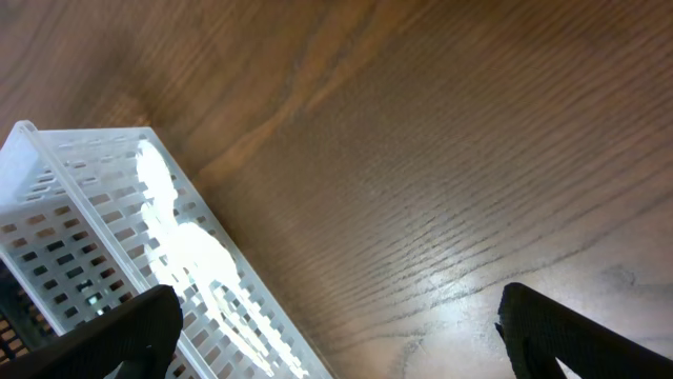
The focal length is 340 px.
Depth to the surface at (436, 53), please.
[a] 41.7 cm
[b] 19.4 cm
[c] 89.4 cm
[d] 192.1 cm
[b] 19.4 cm
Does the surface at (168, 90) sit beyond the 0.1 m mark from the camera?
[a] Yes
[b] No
[a] Yes
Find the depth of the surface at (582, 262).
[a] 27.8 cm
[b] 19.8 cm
[b] 19.8 cm
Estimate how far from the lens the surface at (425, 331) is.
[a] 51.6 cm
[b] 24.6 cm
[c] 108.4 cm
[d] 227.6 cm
[b] 24.6 cm
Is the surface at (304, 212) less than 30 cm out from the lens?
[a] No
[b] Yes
[b] Yes
